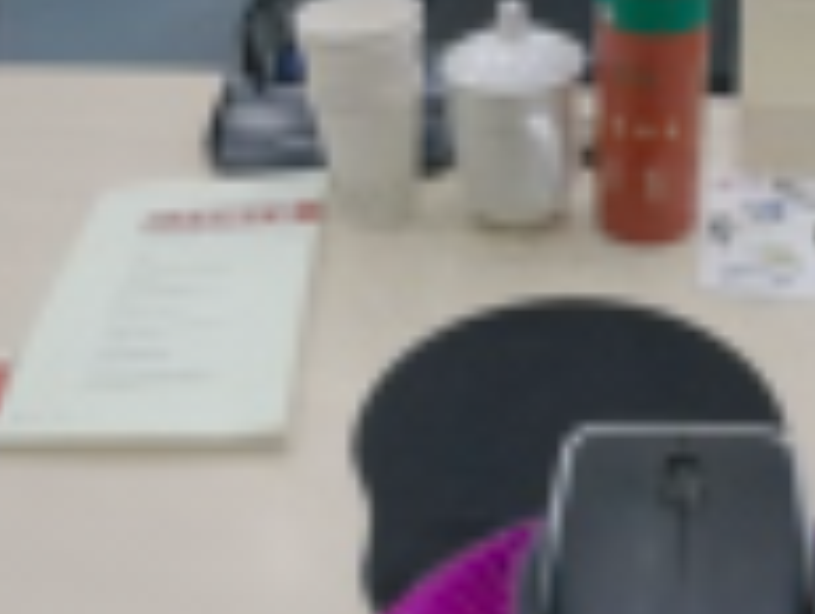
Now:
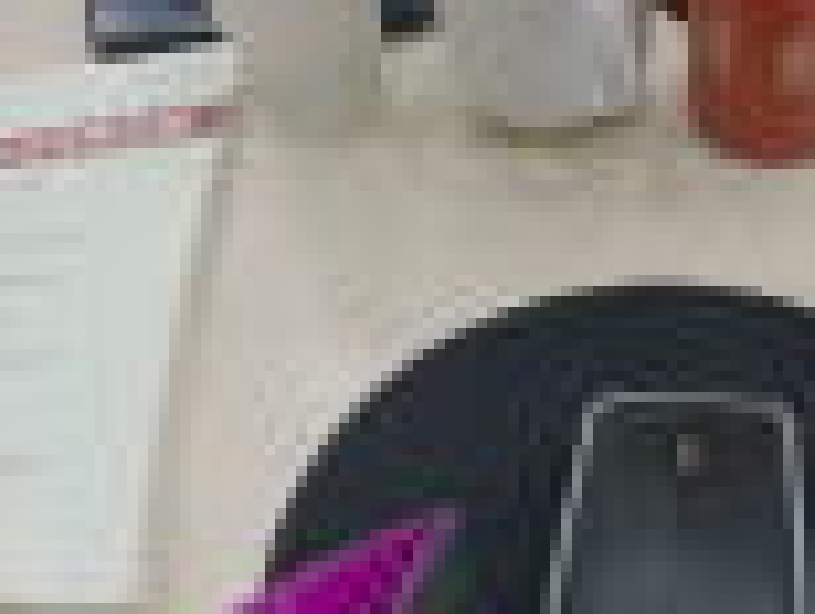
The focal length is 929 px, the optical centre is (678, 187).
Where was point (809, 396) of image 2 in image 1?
[652, 346]
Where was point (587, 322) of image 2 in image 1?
[536, 314]
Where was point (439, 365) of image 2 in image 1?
[455, 331]
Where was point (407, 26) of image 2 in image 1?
[434, 166]
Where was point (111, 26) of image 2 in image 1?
[233, 153]
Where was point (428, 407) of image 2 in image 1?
[449, 349]
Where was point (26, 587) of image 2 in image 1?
[207, 430]
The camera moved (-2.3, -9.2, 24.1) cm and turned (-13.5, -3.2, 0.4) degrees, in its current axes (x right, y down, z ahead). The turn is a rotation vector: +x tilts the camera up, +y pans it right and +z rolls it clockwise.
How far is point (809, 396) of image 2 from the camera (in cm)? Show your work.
Match in image 1: (652, 346)
Lens distortion: small
With the camera's turn undone = (652, 346) rotated by (13.5, 3.2, -0.4) degrees = (704, 125)
Disparity in y = 125 - 396 = -271 px
Pixels from centre = 125 - 187 = -62 px
Depth = (focal length * move down - pixels from centre * move ahead) / disparity = (929 * (-9.2) - (-62) * 24.1) / (-271) = (-8546.8 - (-1494.2)) / (-271) = -7052.6 / (-271) = 26.0 cm
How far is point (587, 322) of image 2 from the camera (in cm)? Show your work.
Match in image 1: (536, 314)
Lens distortion: small
With the camera's turn undone = (536, 314) rotated by (13.5, 3.2, -0.4) degrees = (590, 95)
Disparity in y = 95 - 322 = -227 px
Pixels from centre = 95 - 187 = -92 px
Depth = (focal length * move down - pixels from centre * move ahead) / disparity = (929 * (-9.2) - (-92) * 24.1) / (-227) = (-8546.8 - (-2217.2)) / (-227) = -6329.6 / (-227) = 27.9 cm
